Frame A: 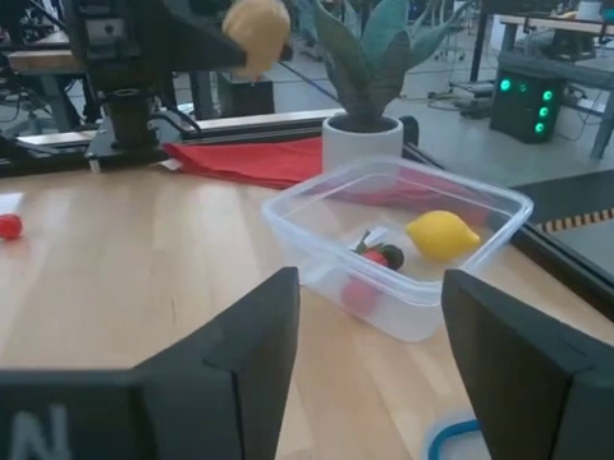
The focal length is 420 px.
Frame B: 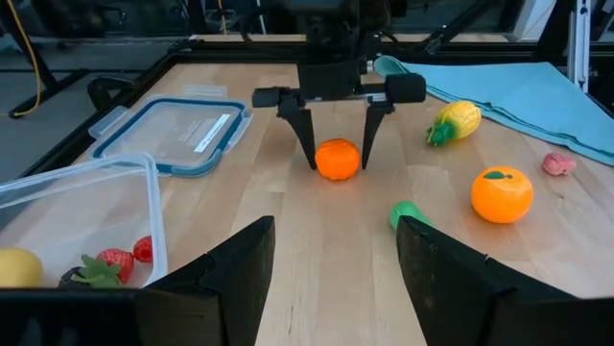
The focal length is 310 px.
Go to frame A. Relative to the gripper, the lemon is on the right.
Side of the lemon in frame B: left.
